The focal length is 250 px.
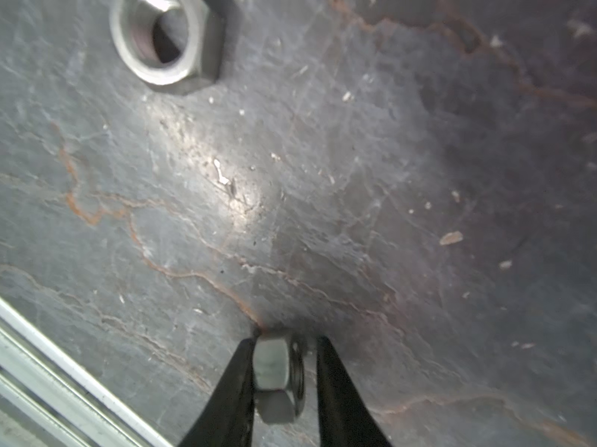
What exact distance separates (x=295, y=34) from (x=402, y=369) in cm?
11.3

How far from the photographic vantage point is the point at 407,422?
0.358 ft

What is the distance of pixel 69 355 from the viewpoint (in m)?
0.114

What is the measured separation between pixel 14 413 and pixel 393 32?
0.787 ft

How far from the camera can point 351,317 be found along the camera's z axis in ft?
0.308

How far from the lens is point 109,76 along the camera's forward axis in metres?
0.072

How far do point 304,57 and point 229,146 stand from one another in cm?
3.2

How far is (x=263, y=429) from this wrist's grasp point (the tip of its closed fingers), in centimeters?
4.9

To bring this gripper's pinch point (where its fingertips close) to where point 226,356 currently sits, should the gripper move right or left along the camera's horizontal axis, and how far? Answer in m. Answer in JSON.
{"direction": "left", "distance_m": 0.024}

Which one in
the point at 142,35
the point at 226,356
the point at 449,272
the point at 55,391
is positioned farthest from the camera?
the point at 55,391

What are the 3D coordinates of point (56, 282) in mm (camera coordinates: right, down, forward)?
(-101, 23, 100)

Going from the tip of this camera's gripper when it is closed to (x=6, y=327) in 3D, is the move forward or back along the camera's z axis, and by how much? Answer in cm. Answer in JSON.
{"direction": "forward", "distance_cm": 1.8}

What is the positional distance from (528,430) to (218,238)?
0.450 feet

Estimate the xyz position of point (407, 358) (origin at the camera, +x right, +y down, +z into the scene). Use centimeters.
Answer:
(4.0, 4.7, 9.8)

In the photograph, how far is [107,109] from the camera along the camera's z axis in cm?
7.5

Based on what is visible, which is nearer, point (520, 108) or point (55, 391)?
point (520, 108)

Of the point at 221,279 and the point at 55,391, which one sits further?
the point at 55,391

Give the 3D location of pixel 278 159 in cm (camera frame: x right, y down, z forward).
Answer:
(-0.6, -1.9, 7.7)

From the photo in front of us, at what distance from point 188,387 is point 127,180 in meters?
0.089

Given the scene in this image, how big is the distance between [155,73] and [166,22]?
0.018 metres

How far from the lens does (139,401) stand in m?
0.120

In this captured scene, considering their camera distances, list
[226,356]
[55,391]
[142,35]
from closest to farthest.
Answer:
1. [142,35]
2. [226,356]
3. [55,391]

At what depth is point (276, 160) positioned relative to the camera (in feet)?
0.252

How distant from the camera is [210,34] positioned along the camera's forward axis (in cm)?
6.0

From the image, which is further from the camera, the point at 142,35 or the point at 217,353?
the point at 217,353

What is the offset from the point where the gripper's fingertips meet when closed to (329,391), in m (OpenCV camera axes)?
(0.015, -0.001, -0.021)

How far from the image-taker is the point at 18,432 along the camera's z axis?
0.135m
